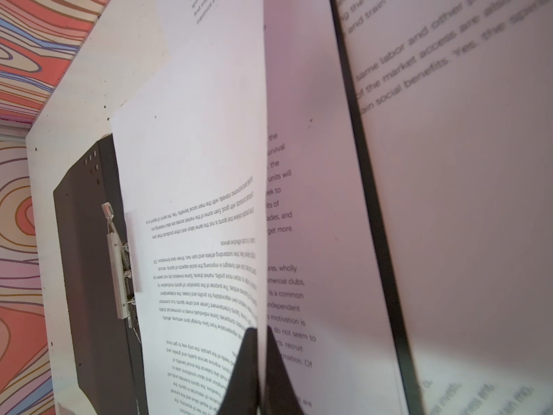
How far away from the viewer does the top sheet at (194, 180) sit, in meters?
0.160 m.
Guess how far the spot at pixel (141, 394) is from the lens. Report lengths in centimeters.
22.2 cm.
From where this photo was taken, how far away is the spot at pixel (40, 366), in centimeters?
49.7 cm.
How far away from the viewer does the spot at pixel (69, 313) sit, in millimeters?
351 mm.
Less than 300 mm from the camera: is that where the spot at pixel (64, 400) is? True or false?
False.
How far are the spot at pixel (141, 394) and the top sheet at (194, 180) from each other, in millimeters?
218 mm.
